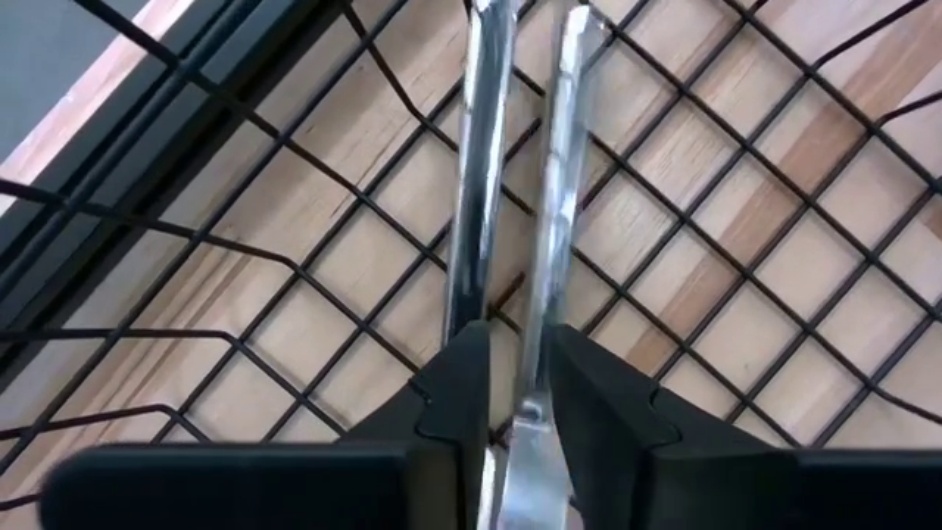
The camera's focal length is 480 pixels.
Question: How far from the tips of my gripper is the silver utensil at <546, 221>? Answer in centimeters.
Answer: 3.7 cm.

